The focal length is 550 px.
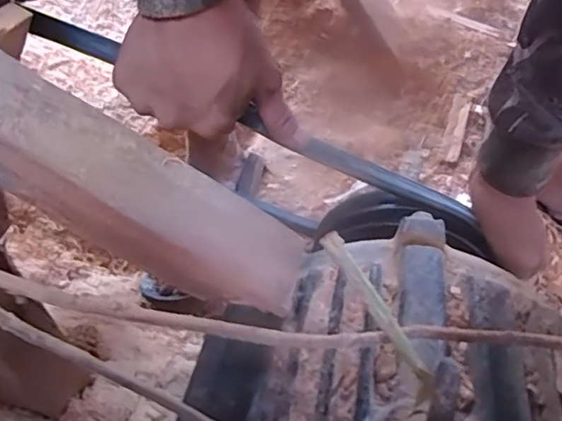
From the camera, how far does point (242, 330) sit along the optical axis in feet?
0.702

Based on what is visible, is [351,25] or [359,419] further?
[351,25]

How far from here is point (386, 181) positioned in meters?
0.411

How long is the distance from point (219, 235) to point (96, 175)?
68 millimetres

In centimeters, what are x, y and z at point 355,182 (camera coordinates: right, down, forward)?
(8.9, -3.4, 65.9)

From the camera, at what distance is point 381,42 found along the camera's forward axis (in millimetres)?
798

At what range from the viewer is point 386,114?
0.753 m

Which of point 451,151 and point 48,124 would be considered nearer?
point 48,124

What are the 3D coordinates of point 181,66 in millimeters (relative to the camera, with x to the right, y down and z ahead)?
(-61, -87, 332)

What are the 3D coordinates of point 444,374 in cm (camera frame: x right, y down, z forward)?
(5.5, 5.6, 18.9)

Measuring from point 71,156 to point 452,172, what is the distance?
51.7cm

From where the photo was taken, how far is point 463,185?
665 mm

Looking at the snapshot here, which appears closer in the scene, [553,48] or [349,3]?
[553,48]

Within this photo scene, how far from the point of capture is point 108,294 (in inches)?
23.44

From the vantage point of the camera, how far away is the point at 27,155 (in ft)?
0.856

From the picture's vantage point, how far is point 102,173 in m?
0.277

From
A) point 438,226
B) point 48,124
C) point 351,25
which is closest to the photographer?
point 48,124

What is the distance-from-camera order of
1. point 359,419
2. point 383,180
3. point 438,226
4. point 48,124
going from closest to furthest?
point 359,419 < point 48,124 < point 438,226 < point 383,180

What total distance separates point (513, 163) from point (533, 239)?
6.4 centimetres

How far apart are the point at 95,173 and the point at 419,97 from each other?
0.580 metres

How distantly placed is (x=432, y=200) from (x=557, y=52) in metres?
0.130

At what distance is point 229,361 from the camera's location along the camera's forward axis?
0.974 ft

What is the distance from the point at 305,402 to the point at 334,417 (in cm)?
1.6
